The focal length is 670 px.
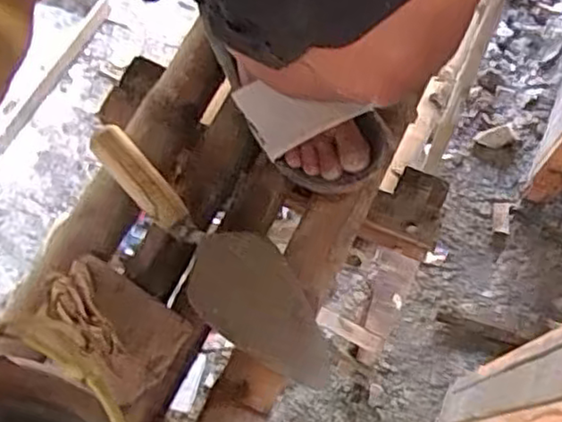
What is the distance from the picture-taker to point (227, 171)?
0.647 metres

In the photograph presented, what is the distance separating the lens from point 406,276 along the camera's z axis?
0.955 meters

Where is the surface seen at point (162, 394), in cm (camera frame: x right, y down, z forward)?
(-10.2, 15.8, 58.0)

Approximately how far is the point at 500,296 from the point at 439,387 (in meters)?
0.401

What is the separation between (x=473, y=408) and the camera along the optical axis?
5.400ft

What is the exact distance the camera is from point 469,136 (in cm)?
250.8

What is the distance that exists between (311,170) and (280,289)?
117 mm

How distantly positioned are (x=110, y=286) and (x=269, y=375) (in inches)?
6.20

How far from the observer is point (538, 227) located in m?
2.396

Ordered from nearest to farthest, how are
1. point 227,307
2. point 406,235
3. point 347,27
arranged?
point 347,27 → point 227,307 → point 406,235

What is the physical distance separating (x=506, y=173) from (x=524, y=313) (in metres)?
0.537

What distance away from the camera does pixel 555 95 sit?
2.480m

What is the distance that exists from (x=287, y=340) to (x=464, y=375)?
1.718 metres

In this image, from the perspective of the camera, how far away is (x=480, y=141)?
98.94 inches

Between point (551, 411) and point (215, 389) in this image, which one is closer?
point (215, 389)

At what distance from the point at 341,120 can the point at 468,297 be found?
6.064 feet

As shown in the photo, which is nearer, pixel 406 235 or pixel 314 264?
pixel 314 264

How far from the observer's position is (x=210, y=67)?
2.244 feet

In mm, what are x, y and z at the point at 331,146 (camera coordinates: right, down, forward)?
(48, -61, 626)

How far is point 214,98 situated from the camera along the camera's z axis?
0.691 meters

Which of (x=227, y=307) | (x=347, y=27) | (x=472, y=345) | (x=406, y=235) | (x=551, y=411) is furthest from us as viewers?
(x=472, y=345)

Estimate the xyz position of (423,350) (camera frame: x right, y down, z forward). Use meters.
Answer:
(0.487, 0.477, 2.260)
